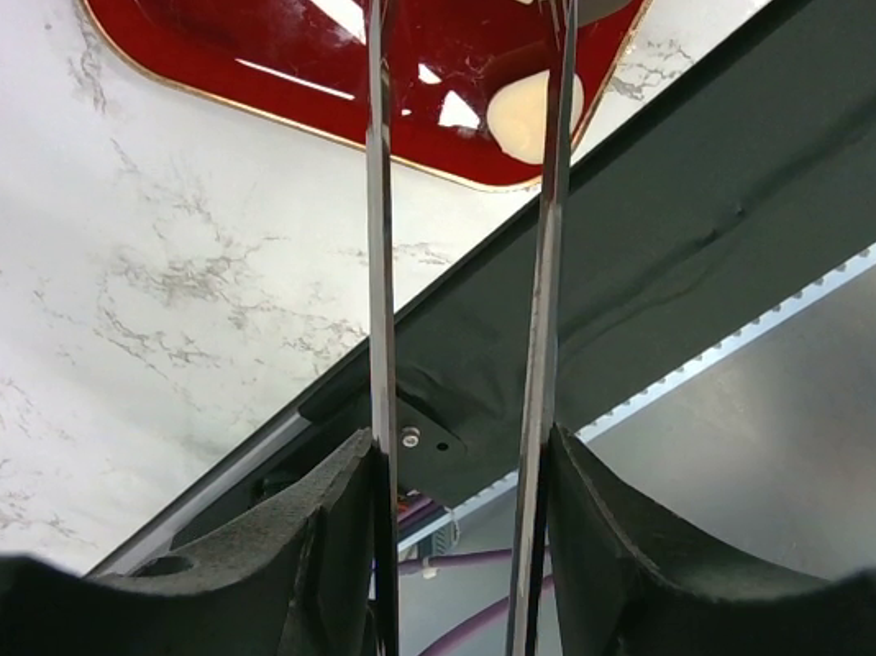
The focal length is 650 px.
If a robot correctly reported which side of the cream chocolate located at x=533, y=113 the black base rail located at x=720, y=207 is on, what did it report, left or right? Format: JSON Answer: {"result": "right"}
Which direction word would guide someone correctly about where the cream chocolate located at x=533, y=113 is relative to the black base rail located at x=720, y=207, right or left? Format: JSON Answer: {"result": "left"}
